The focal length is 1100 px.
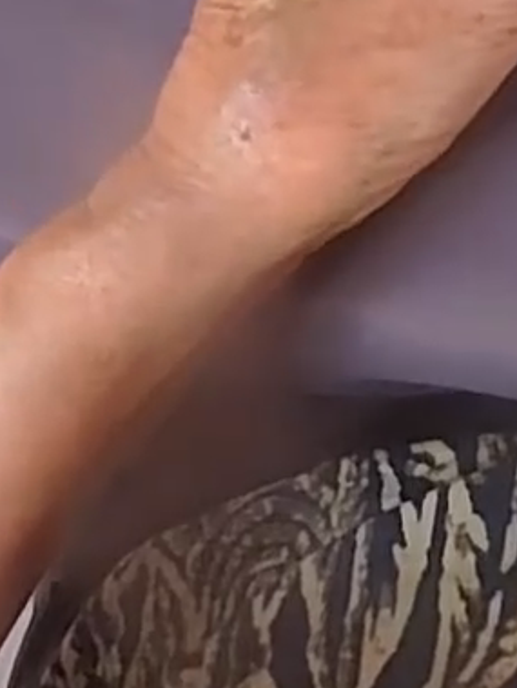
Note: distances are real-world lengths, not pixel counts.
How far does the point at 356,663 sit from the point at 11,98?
0.158 metres

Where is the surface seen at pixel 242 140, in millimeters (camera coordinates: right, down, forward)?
(-3, -33, 175)

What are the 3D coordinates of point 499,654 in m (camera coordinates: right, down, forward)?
(0.053, 0.067, 0.249)

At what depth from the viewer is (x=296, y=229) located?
0.600 ft

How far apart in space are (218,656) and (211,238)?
0.137 m

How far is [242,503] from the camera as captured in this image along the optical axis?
30.3cm

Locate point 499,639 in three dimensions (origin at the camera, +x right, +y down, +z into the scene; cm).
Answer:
(5.3, 6.5, 25.2)

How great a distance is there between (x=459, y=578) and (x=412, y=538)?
1.6cm

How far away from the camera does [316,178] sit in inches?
6.93

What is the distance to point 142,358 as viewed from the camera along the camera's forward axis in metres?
0.202

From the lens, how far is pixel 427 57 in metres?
0.169

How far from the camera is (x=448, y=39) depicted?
0.554 ft

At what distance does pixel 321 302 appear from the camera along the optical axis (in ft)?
0.842

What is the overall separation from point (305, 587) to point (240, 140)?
13.9 centimetres

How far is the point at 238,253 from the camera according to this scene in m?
0.185

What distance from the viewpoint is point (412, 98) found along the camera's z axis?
172 millimetres
